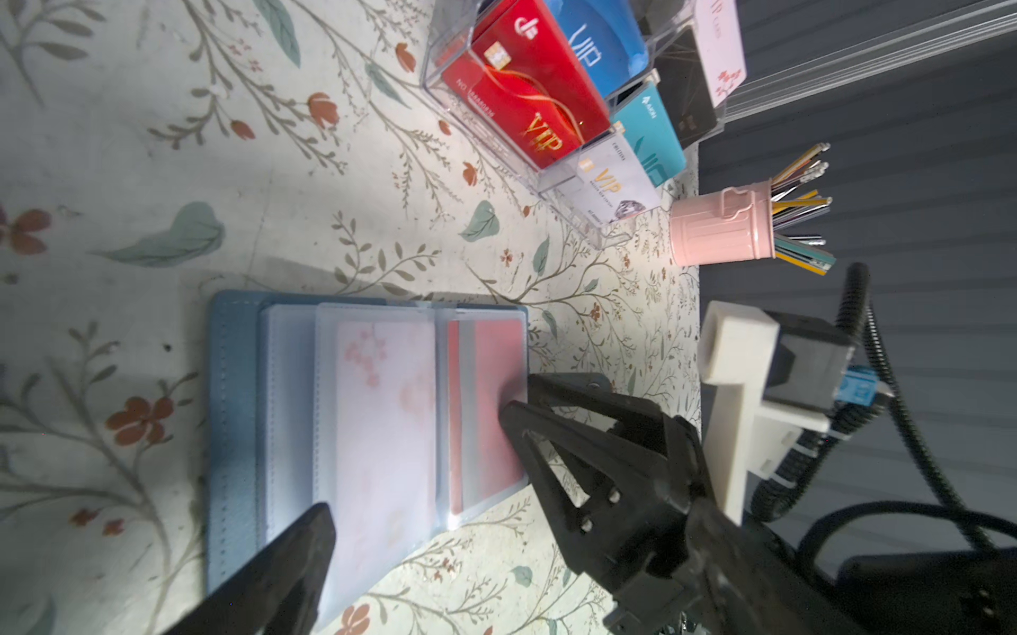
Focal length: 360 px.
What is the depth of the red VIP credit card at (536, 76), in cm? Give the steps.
True size ≈ 5.3 cm
Endpoints: (480, 112), (572, 54)
Size in pixels = √((572 − 480)² + (112 − 54)²) = 109 px
Distance = focal length × true size ÷ size in pixels = 360 × 5.3 ÷ 109 = 17.5 cm
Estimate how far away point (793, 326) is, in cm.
13.9
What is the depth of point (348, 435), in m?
0.128
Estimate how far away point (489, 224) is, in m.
0.208
